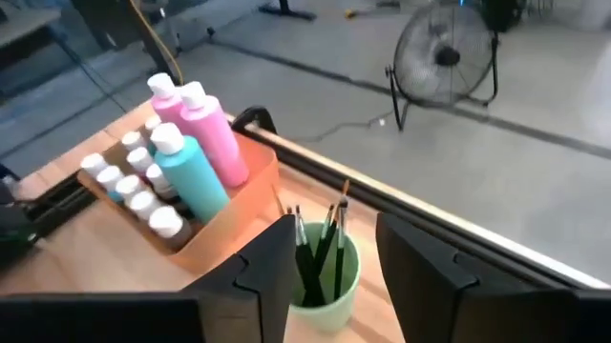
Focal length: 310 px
Counting only the direction the gripper points, the tall pink bottle at (202,113) is ahead of the jaw tips by 11.1 inches.
Measured sideways from the fingers, the position of the tall pink bottle at (202,113) is 5.6 inches to the left.
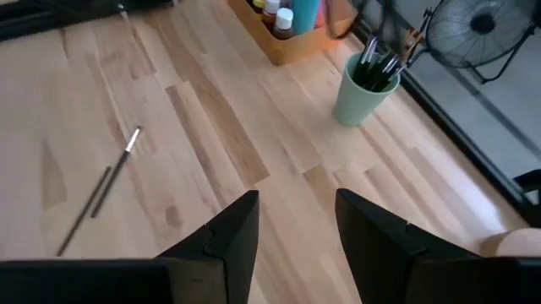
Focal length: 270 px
Counting only the direction the gripper points, the green cup at (357,100) is ahead of the jaw tips by 12.4 inches.
Measured sideways from the fingers, the position of the green cup at (357,100) is 4.5 inches to the right.
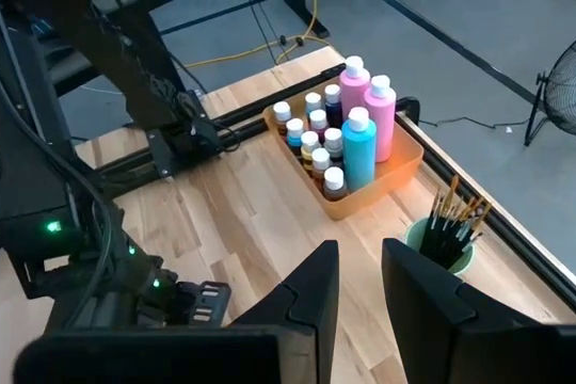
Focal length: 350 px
Counting only the direction the gripper points, the blue bottle at (360,129) is ahead of the jaw tips by 15.2 inches.
Measured sideways from the fingers, the position of the tall pink bottle at (381,95) is 2.6 inches to the right.
